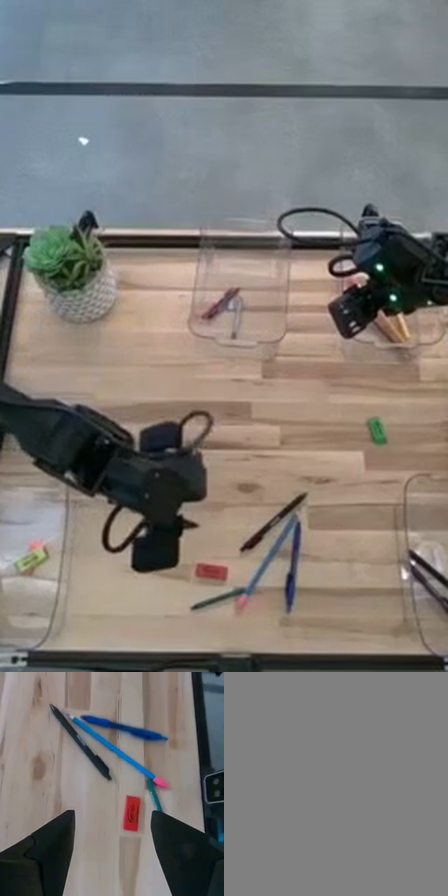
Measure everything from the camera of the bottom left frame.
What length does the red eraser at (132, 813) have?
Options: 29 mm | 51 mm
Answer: 51 mm
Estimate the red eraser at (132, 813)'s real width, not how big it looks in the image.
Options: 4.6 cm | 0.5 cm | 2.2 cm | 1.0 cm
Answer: 2.2 cm
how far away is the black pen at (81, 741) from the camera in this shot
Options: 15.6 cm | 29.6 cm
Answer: 29.6 cm
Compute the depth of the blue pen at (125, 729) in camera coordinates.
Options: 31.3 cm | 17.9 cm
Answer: 31.3 cm
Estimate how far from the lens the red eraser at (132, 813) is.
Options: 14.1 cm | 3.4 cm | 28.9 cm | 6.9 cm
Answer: 28.9 cm
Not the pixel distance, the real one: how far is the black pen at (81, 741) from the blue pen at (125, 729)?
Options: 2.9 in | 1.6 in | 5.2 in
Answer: 2.9 in
